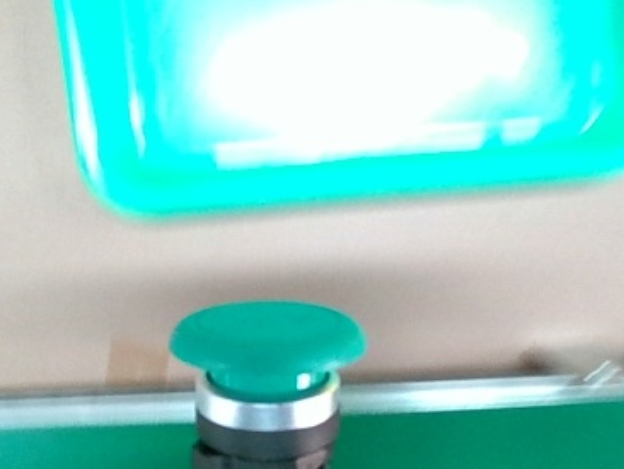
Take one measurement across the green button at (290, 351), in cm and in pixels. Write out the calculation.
Actual size ≈ 3.8 cm
Opposite edges: (173, 351), (362, 351)
Size in the image = 362 − 173 = 189 px
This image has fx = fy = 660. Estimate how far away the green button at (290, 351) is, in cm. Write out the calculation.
Distance = focal length × actual size / size in the image = 660 × 3.8 / 189 = 13.3 cm
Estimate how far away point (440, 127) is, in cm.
29.7
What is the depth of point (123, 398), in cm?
28.4
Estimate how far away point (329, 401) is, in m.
0.129
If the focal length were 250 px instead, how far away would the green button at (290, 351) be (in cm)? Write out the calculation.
Distance = focal length × actual size / size in the image = 250 × 3.8 / 189 = 5.0 cm
